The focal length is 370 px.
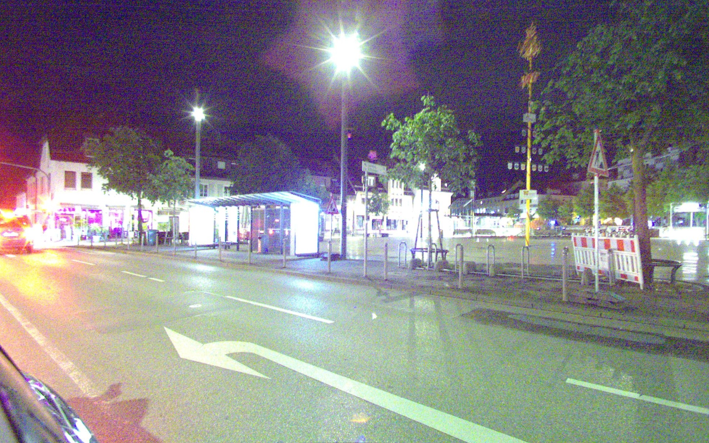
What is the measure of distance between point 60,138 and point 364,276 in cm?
3732

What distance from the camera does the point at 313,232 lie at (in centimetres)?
1505

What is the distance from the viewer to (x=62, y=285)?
880cm

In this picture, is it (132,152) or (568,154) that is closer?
(568,154)

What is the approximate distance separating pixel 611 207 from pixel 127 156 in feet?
228

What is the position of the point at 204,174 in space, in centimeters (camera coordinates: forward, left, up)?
(3992, 1629, 497)

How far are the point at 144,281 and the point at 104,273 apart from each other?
8.92 feet

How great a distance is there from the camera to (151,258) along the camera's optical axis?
16581 millimetres

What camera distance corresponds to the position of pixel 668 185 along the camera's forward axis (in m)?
47.1

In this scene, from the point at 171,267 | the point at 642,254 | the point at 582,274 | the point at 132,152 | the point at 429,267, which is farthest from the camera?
the point at 132,152

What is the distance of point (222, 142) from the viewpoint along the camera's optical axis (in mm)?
45431

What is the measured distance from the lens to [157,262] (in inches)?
591

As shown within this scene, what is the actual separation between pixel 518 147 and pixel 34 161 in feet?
174

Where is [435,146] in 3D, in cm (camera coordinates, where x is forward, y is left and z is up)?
(1227, -270, 242)

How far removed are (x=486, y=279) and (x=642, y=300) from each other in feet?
10.6

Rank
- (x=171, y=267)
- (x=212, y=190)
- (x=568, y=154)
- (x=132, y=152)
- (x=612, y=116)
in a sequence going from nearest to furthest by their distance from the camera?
(x=612, y=116), (x=568, y=154), (x=171, y=267), (x=132, y=152), (x=212, y=190)

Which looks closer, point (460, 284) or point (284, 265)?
point (460, 284)

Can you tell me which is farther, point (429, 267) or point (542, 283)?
point (429, 267)

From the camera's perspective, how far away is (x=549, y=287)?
26.2ft

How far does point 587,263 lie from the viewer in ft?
30.5

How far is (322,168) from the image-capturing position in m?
53.8

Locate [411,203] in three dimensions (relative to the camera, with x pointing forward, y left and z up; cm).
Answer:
(6100, -938, 283)

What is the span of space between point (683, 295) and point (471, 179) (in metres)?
6.87
